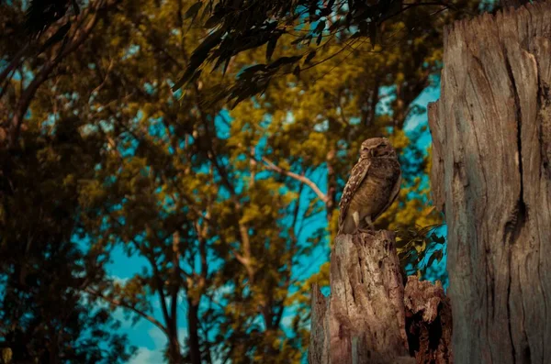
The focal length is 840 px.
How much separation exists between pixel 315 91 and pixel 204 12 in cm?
1246

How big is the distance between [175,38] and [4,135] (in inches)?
197

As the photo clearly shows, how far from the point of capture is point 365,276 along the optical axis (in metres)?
5.37

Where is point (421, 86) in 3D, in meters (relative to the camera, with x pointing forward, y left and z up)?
(20.88, -3.60, 2.36)

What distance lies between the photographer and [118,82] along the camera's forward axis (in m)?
23.1

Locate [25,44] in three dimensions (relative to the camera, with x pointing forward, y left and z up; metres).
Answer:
(16.45, 4.88, 2.69)

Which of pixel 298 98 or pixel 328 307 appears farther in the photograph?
pixel 298 98

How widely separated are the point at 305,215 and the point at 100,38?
723 centimetres

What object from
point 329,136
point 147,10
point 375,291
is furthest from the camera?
point 147,10

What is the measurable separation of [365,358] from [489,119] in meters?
1.60

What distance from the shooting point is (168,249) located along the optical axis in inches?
847

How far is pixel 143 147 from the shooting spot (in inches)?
884

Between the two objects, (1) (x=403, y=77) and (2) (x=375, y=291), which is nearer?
(2) (x=375, y=291)

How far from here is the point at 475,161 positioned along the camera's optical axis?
16.2 ft

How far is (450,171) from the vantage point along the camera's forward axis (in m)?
5.04

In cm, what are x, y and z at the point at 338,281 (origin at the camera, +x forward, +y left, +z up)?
(540, -40, -63)

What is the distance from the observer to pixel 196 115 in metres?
22.1

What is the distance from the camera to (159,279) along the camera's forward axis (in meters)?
21.7

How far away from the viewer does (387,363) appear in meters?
5.07

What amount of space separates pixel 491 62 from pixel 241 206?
15.5m

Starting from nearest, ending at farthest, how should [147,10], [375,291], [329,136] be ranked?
[375,291] < [329,136] < [147,10]

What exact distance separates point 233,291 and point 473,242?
16.9 metres

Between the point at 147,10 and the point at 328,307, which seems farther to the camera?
the point at 147,10
